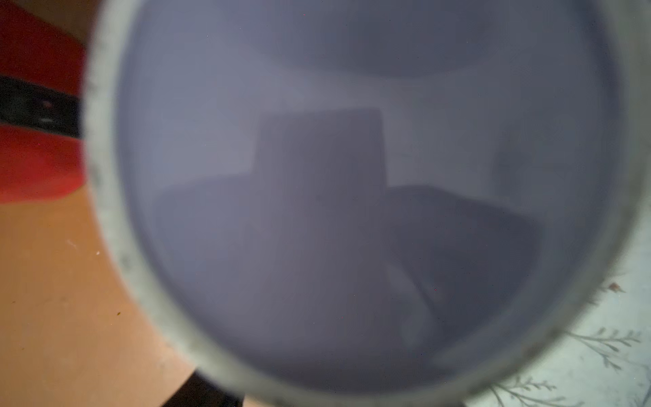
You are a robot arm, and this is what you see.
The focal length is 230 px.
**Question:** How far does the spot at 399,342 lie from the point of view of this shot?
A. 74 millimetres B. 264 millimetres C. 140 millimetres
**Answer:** A

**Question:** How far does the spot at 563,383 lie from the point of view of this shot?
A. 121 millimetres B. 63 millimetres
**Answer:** A

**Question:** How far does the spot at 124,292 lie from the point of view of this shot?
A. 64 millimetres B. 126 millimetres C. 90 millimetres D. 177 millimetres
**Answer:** B

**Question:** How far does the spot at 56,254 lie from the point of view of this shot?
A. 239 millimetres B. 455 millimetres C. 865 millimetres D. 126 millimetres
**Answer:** D

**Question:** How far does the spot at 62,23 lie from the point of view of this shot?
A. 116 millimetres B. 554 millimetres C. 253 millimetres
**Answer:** A

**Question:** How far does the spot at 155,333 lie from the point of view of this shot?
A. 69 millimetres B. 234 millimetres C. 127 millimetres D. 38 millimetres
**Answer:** C

